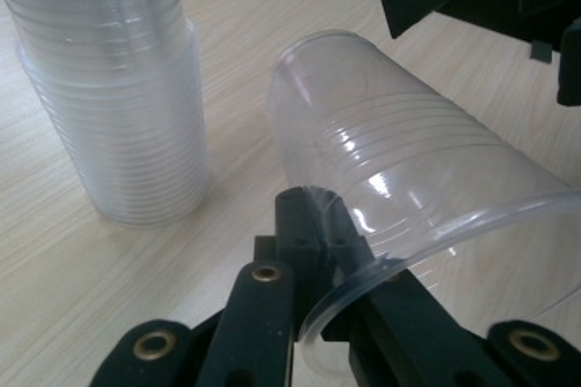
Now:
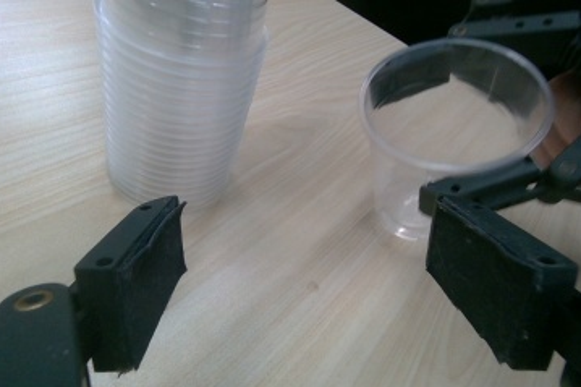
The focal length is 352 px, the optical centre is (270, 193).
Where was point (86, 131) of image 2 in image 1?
[69, 165]
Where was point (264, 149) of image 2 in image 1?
[243, 142]
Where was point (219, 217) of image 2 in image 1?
[204, 220]
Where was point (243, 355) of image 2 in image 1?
hidden
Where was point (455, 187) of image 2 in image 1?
moved
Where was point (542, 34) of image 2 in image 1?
moved
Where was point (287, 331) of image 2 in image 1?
hidden
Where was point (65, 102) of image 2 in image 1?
[46, 141]
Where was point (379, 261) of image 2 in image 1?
hidden
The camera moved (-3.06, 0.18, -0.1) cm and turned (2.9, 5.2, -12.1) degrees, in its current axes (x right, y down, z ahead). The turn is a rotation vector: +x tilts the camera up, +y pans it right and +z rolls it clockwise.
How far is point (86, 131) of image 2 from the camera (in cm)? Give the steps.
In image 1: (69, 165)
Lens distortion: small
Corrected for the turn = (69, 165) rotated by (-2.9, -5.2, 12.1) degrees = (35, 135)
Disparity in x = 35 − 86 = -51 px
Pixels from centre = 35 − 270 = -235 px
Depth = (focal length × move right − pixels from centre × move ahead) ÷ disparity = (352 × (-3.06) − (-235) × (-0.1)) ÷ (-51) = (-1077.12 − 23.5) ÷ (-51) = -1100.62 ÷ (-51) = 21.6 cm
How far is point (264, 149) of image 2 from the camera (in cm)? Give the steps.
In image 1: (243, 142)
Lens distortion: small
Corrected for the turn = (243, 142) rotated by (-2.9, -5.2, 12.1) degrees = (221, 152)
Disparity in x = 221 − 264 = -43 px
Pixels from centre = 221 − 270 = -49 px
Depth = (focal length × move right − pixels from centre × move ahead) ÷ disparity = (352 × (-3.06) − (-49) × (-0.1)) ÷ (-43) = (-1077.12 − 4.9) ÷ (-43) = -1082.02 ÷ (-43) = 25.2 cm
